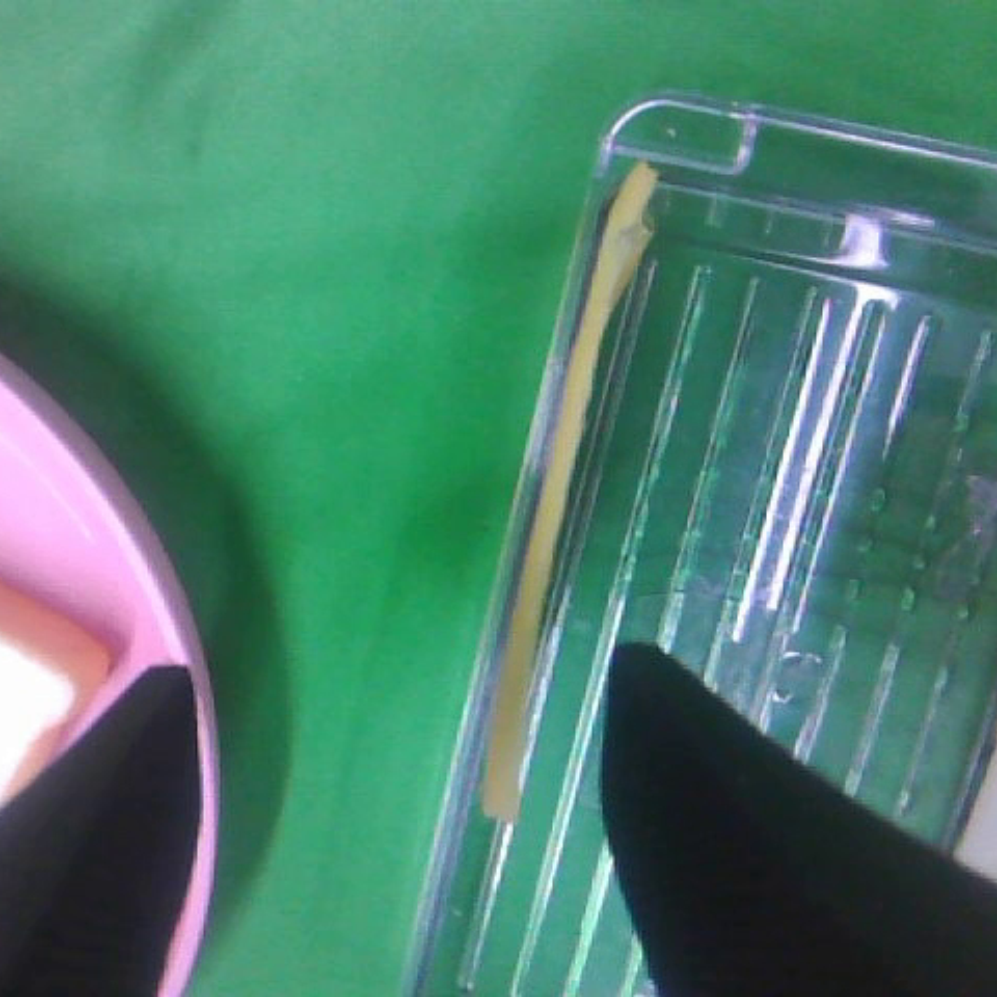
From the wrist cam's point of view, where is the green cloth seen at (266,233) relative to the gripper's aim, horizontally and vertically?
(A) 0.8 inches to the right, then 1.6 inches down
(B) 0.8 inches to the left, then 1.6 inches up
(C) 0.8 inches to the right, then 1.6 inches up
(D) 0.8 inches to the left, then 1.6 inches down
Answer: (B) 0.8 inches to the left, then 1.6 inches up
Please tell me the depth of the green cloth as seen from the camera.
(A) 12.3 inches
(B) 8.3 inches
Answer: (B) 8.3 inches
